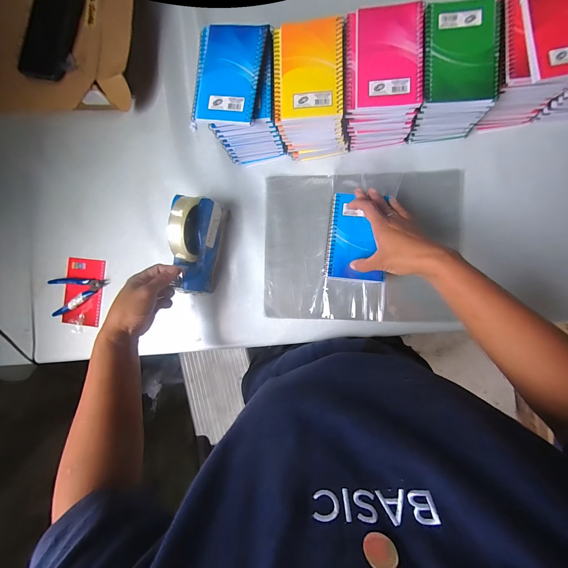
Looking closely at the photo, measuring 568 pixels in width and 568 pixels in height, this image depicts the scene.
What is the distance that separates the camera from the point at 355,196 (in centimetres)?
38.7

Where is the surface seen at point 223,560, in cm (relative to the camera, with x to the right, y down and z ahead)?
(-3.4, 15.8, 14.6)

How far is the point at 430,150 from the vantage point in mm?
441

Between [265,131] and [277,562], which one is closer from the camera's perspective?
[277,562]

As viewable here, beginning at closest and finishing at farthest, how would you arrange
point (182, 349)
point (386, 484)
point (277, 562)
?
1. point (277, 562)
2. point (386, 484)
3. point (182, 349)

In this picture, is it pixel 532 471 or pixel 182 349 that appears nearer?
pixel 532 471

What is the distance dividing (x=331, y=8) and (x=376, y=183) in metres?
0.33

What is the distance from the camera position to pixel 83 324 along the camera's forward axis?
1.637 ft

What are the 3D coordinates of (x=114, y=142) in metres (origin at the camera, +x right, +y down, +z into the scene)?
(-0.318, -0.265, 0.480)

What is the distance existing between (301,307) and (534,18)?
18.96 inches

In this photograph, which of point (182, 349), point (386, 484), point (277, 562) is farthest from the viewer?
point (182, 349)

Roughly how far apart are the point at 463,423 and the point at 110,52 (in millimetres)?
703

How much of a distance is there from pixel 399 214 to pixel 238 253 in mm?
272

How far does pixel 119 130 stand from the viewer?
1.573 ft

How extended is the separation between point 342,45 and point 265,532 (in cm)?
50.2

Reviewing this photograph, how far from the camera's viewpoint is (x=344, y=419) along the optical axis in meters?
0.21

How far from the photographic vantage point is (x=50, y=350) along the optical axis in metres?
0.53

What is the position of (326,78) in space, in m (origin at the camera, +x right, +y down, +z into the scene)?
(0.055, -0.271, 0.336)

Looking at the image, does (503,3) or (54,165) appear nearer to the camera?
(503,3)

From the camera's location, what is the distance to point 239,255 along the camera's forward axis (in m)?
0.47

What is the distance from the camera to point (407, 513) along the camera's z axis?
15.4cm

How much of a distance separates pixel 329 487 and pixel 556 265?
3.442 feet

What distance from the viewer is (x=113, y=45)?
0.43 meters
